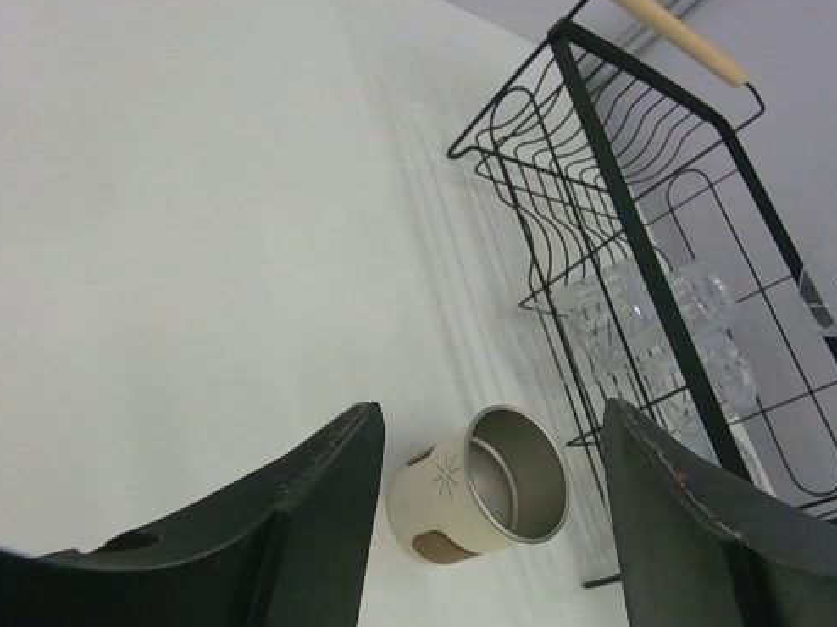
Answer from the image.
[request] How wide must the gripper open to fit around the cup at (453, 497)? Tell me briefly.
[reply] Around 6.6cm, I'd say.
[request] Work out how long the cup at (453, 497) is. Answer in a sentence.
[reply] I'd guess 10.5cm.
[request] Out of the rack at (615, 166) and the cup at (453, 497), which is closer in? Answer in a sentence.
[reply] The cup is nearer.
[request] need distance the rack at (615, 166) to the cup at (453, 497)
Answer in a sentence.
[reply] I'd say 25.3cm.
